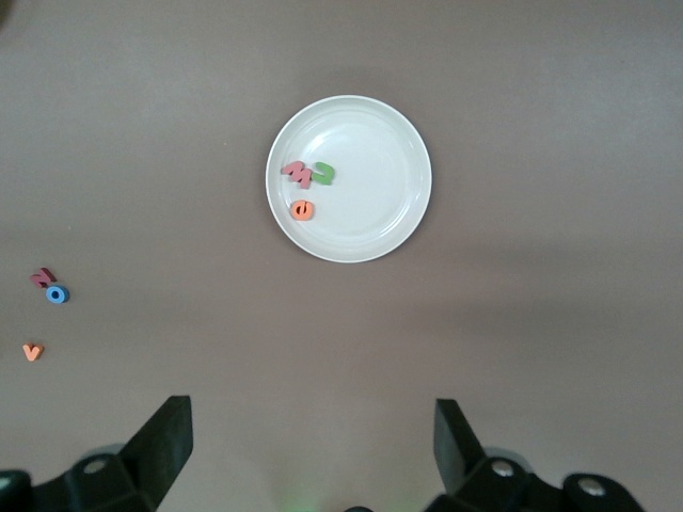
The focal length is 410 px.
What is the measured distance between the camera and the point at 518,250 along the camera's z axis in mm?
530

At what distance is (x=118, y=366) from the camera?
1.949 ft

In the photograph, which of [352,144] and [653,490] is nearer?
[352,144]

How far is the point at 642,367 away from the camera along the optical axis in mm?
563

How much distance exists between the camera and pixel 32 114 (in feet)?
1.664

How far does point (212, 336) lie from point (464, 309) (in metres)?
0.348

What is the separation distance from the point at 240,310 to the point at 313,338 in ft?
0.350

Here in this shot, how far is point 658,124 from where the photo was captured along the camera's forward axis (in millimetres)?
487

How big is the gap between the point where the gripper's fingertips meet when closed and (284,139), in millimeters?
384

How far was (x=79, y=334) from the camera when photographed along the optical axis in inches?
22.93

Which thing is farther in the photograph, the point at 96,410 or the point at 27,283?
the point at 96,410

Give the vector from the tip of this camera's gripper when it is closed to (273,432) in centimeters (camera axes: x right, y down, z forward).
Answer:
(-9.4, 20.1, 44.9)

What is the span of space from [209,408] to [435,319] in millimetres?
354

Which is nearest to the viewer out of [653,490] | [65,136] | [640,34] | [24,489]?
[24,489]

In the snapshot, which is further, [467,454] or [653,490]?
[653,490]

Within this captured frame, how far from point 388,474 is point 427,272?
12.69 inches

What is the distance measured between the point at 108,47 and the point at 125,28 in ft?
0.102

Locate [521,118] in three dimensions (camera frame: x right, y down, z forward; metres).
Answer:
(0.212, -0.166, 0.491)

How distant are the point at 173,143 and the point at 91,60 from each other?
0.133 m

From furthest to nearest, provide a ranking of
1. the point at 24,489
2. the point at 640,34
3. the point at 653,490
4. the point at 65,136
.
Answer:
the point at 653,490
the point at 65,136
the point at 640,34
the point at 24,489

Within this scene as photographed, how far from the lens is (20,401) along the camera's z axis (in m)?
0.614

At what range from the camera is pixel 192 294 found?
56.2 centimetres

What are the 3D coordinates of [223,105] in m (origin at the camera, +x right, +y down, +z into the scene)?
(-0.146, -0.185, 0.498)

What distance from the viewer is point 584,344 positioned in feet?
1.832

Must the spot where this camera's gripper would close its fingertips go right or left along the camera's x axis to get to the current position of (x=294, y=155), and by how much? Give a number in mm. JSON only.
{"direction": "left", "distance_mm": 50}

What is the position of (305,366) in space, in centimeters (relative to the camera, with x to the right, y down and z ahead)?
(-5.4, 15.3, 58.3)

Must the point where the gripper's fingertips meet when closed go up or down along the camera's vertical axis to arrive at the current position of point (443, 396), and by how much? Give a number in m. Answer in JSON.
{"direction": "down", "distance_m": 0.138}
